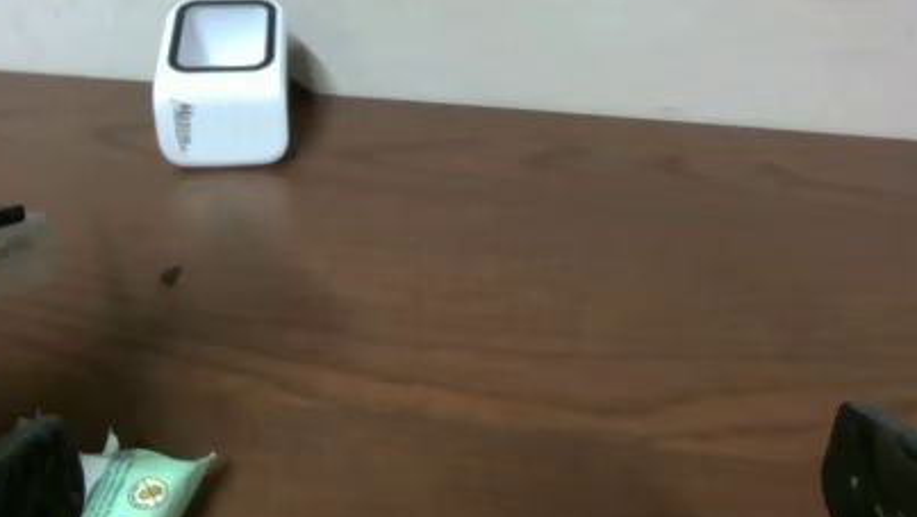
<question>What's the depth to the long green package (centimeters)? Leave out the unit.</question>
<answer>25.4</answer>
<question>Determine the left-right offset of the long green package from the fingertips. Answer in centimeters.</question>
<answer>10.4 to the left</answer>
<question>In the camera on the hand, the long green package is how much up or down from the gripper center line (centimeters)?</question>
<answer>12.1 down</answer>
